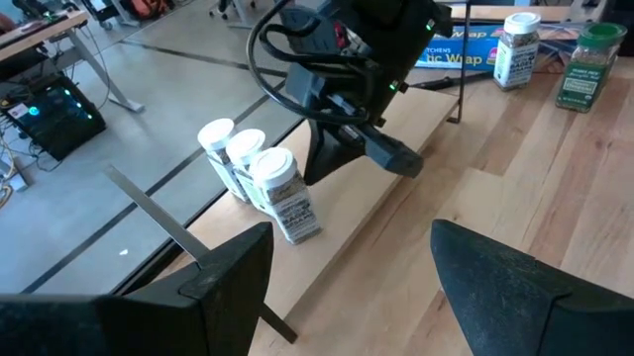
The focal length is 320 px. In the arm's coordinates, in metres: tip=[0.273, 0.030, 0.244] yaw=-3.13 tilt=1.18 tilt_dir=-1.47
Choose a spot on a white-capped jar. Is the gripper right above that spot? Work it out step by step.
White-capped jar: at (245, 144)
Spot straight below the gripper: below the image
Gap right in the image ≈ -0.111 m
Gap up in the image ≈ 0.204 m
Image right, in the arm's axes = (cos(yaw), sin(yaw)) = (cos(-3.13), sin(-3.13)) = (-1.000, -0.012)
Image up, in the arm's axes = (-sin(yaw), cos(yaw)) = (0.012, -1.000)
Move = gap right × image right + gap up × image up = -0.111 × (-1.000, -0.012) + 0.204 × (0.012, -1.000) = (0.113, -0.203) m
Goal = tip + move = (0.273, 0.030) + (0.113, -0.203) = (0.386, -0.173) m
Length of the move = √(0.113² + (-0.203)²) = 0.232 m
Lined up (within 0.02 m)? 0.232 ≥ 0.02, so no
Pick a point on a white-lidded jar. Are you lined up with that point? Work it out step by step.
White-lidded jar: at (278, 179)
Spot straight below the gripper: below the image
Gap right in the image ≈ -0.071 m
Gap up in the image ≈ 0.149 m
Image right, in the arm's axes = (cos(yaw), sin(yaw)) = (cos(-3.13), sin(-3.13)) = (-1.000, -0.012)
Image up, in the arm's axes = (-sin(yaw), cos(yaw)) = (0.012, -1.000)
Move = gap right × image right + gap up × image up = -0.071 × (-1.000, -0.012) + 0.149 × (0.012, -1.000) = (0.073, -0.148) m
Goal = tip + move = (0.273, 0.030) + (0.073, -0.148) = (0.346, -0.118) m
Length of the move = √(0.073² + (-0.148)²) = 0.165 m
Lined up (within 0.02 m)? 0.165 ≥ 0.02, so no
